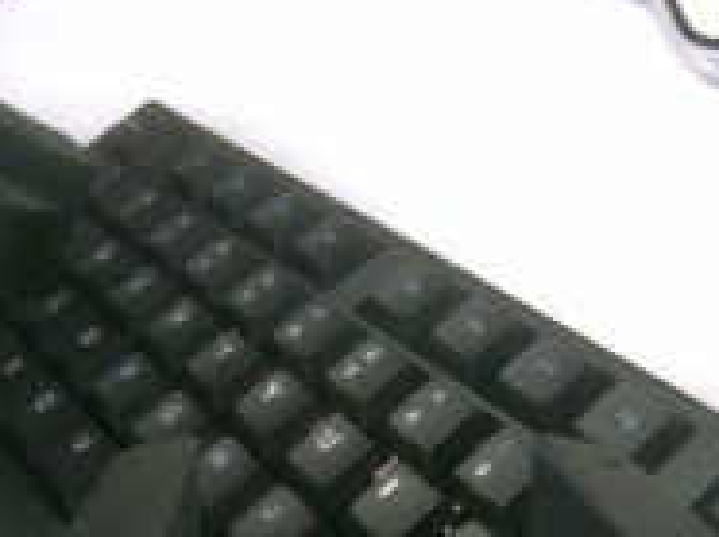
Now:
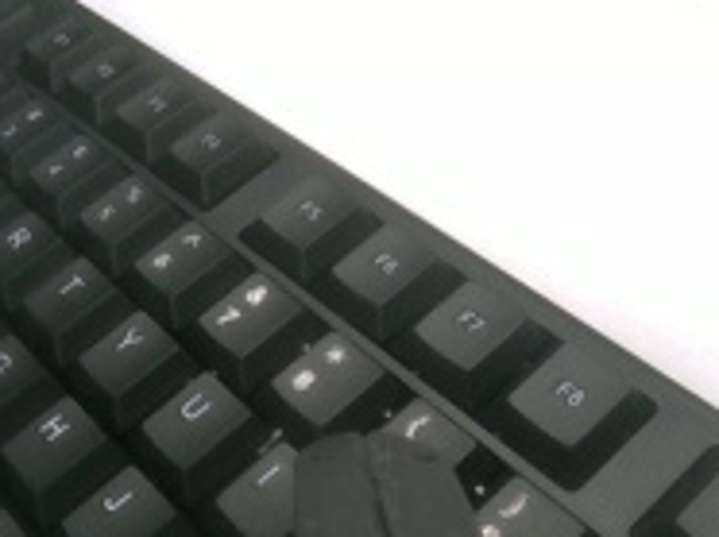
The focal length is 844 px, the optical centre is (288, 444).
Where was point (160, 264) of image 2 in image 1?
[293, 333]
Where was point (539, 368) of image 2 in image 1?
[599, 400]
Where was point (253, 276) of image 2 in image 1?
[367, 339]
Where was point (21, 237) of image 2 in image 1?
[181, 317]
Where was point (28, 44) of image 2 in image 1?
[175, 167]
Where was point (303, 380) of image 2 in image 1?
[413, 416]
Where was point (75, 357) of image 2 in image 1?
[230, 406]
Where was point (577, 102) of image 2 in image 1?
[627, 191]
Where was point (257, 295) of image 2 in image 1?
[372, 354]
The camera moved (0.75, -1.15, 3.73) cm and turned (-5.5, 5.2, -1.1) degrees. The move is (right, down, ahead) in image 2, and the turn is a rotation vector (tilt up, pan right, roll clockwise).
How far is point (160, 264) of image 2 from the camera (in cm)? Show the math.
In image 1: (293, 333)
Lens distortion: small
Corrected for the turn = (293, 333) rotated by (5.5, -5.2, 1.1) degrees = (219, 248)
Disparity in x = 219 − 160 = 59 px
Pixels from centre = 219 − 288 = -69 px
Depth = (focal length × move right − pixels from centre × move ahead) / disparity = (844 × 0.75 − (-69) × 3.73) / 59 = (633 − (-257.37)) / 59 = 890.37 / 59 = 15.1 cm
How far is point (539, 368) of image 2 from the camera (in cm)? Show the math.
In image 1: (599, 400)
Lens distortion: small
Corrected for the turn = (599, 400) rotated by (5.5, -5.2, 1.1) degrees = (518, 326)
Disparity in y = 326 − 368 = -42 px
Pixels from centre = 326 − 444 = -118 px
Depth = (focal length × move down − pixels from centre × move ahead) / disparity = (844 × (-1.15) − (-118) × 3.73) / (-42) = (-970.6 − (-440.14)) / (-42) = -530.46 / (-42) = 12.6 cm
